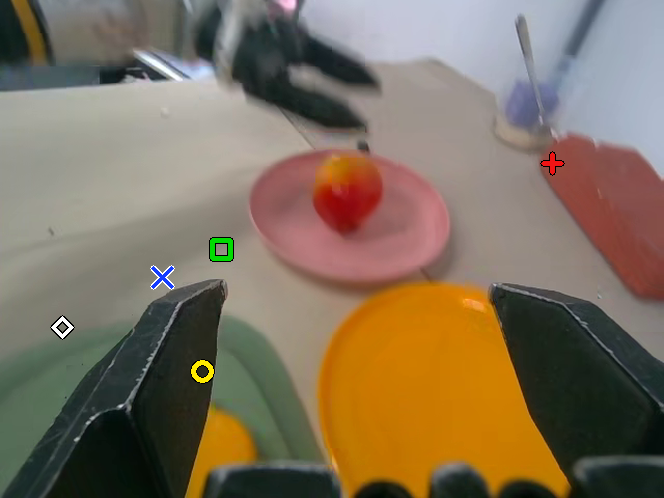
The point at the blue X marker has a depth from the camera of 13.0 in.
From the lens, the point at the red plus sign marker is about 20.6 in away.
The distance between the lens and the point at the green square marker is 14.3 in.
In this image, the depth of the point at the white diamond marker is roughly 11.3 in.
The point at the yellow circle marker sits 3.2 in from the camera.
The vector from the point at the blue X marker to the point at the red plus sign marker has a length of 19.0 in.
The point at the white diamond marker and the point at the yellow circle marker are 10.3 in apart.
